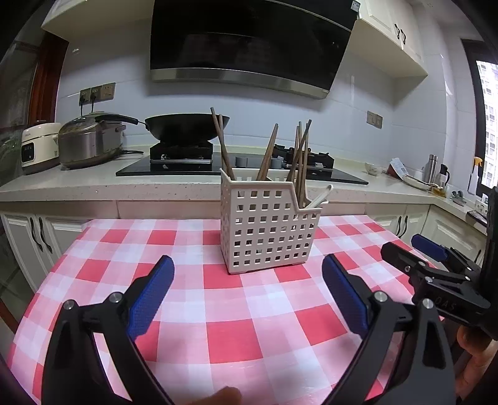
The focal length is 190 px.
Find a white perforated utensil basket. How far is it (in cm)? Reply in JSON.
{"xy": [265, 231], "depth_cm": 26.8}
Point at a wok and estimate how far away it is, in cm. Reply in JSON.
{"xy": [170, 128], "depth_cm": 52.0}
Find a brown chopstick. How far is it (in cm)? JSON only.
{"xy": [220, 132], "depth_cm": 28.3}
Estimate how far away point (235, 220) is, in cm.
24.7
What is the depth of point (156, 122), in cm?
50.7
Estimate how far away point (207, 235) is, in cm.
38.9
